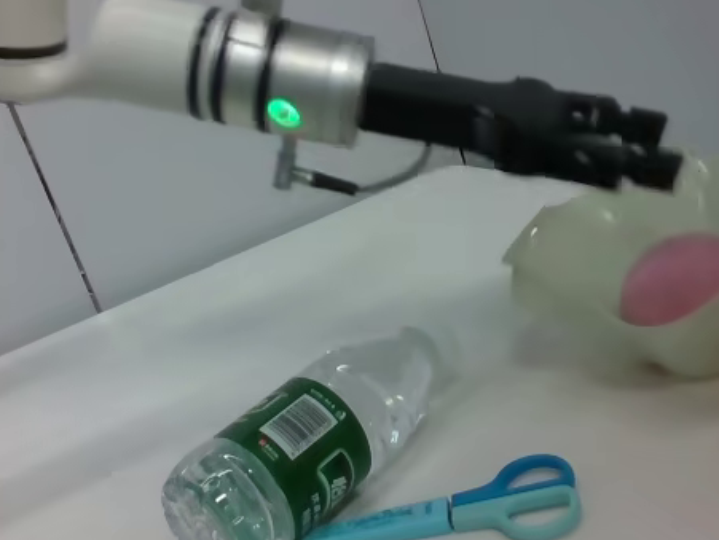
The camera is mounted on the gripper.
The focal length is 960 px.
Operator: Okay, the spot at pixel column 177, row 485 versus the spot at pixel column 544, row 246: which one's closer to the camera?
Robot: The spot at pixel column 177, row 485, I think.
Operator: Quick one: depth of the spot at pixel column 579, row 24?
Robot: Looks like 76.1 cm.
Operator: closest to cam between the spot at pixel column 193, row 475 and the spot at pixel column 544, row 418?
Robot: The spot at pixel column 193, row 475 is nearer.
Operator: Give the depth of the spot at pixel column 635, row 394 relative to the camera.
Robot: Approximately 48.5 cm.
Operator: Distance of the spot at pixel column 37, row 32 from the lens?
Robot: About 44.6 cm.
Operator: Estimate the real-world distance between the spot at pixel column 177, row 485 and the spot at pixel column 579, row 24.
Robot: They're about 51.1 cm apart.
